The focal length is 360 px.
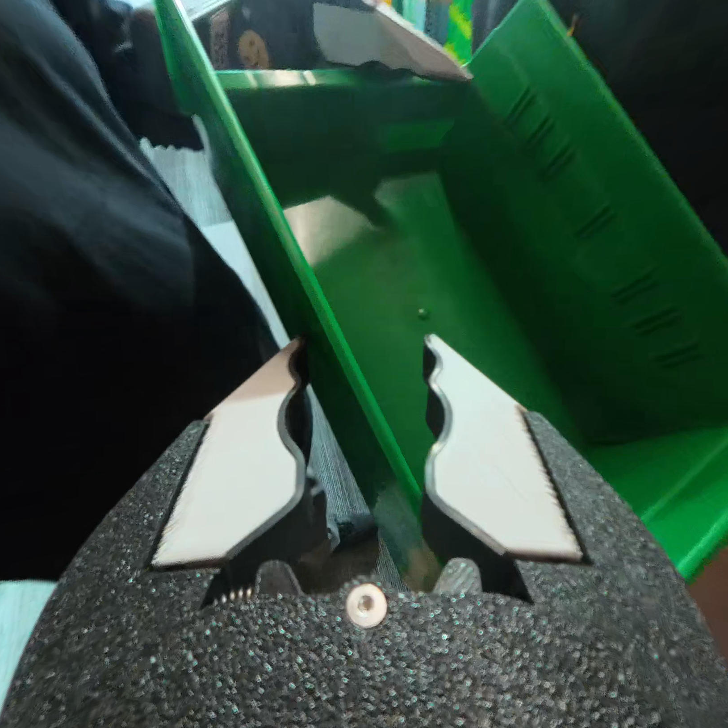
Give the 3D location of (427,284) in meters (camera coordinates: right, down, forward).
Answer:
(0.045, -0.056, 0.254)

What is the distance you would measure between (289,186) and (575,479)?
0.752 feet

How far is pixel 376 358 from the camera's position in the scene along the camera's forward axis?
8.75 inches

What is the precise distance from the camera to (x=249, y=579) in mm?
64

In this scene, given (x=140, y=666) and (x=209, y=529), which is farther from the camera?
(x=209, y=529)

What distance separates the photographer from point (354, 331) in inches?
8.76

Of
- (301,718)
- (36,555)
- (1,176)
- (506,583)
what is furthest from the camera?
(36,555)

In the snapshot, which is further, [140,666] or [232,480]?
[232,480]

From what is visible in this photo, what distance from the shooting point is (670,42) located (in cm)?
35.2

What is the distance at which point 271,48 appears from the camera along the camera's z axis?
0.246m

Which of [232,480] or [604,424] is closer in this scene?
[232,480]

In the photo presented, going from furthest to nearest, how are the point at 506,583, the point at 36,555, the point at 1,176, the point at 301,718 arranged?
1. the point at 36,555
2. the point at 1,176
3. the point at 506,583
4. the point at 301,718

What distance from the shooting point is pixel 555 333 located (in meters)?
0.257

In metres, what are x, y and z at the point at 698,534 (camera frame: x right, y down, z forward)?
(0.132, 0.067, 0.138)

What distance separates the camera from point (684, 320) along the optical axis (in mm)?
201

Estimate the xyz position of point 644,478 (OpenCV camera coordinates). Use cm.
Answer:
(15.4, 6.2, 19.3)

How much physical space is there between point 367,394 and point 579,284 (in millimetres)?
194

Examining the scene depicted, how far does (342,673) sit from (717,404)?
261mm

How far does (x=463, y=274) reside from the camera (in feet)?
0.876

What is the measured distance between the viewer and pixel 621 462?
0.221 m

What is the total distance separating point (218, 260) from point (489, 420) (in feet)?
1.147

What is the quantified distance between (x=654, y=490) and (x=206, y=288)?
0.350 meters

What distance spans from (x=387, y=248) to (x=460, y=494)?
0.680 feet
